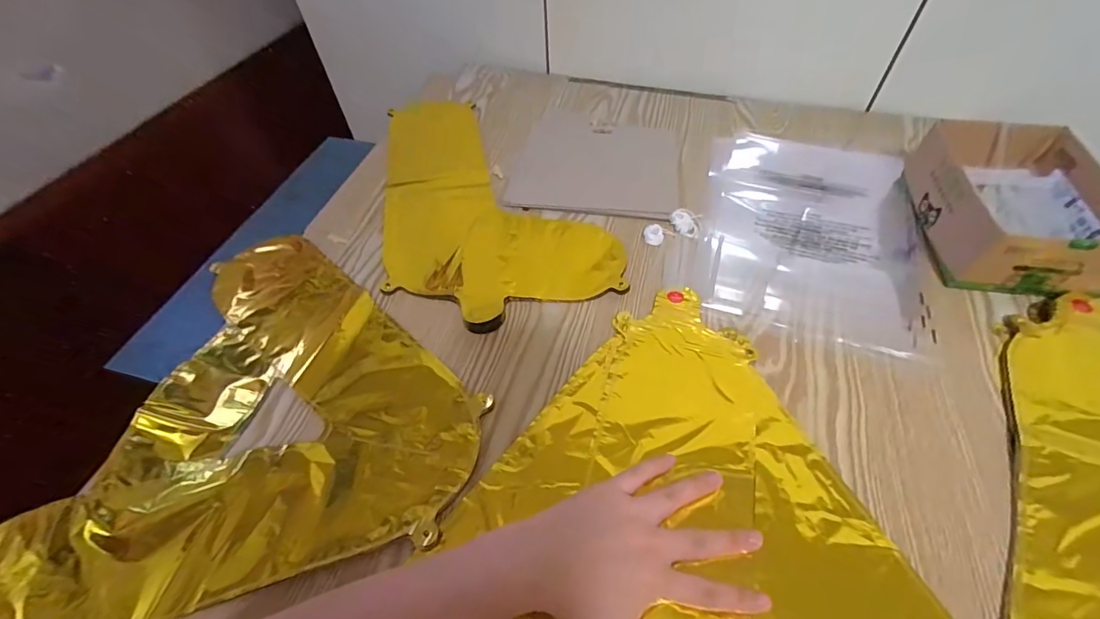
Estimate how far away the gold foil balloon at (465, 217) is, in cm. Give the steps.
Edges: (381, 252), (626, 252)
Actual size ≈ 29.0 cm
Size in the image = 626 - 381 = 245 px
Focal length ≈ 460 px
Distance from the camera = focal length * actual size / size in the image = 460 * 29.0 / 245 = 54.4 cm
